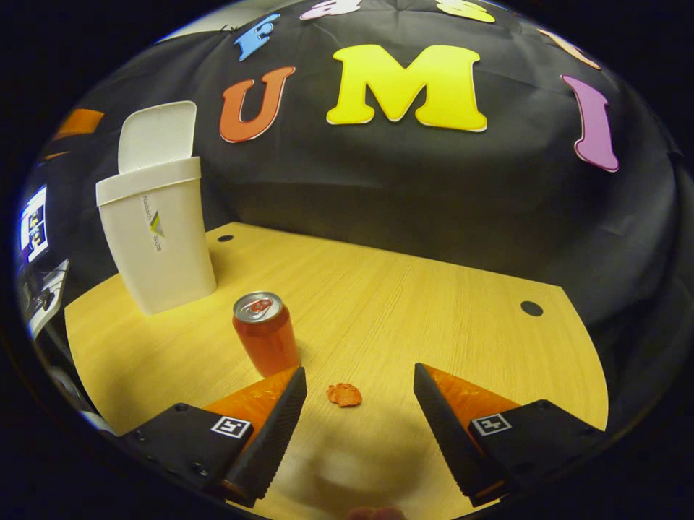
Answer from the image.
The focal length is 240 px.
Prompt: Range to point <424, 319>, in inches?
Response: It's 13.7 in away.

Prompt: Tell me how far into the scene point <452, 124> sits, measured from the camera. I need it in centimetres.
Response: 35.7 cm from the camera.

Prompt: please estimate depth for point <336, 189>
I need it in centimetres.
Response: About 54.2 cm.

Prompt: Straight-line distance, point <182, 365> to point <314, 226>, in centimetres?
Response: That's roughly 50.6 cm.

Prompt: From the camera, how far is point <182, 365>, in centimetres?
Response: Roughly 23.0 cm from the viewpoint.

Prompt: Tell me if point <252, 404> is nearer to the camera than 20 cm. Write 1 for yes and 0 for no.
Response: 1

